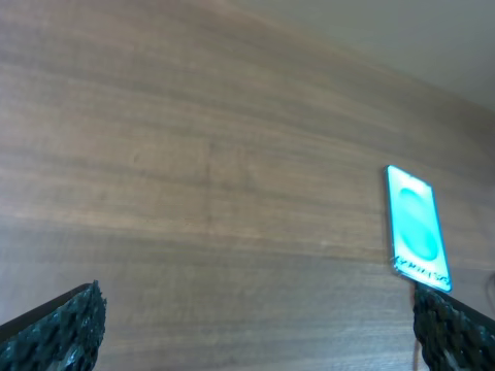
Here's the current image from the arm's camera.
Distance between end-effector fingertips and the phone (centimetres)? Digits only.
27.6

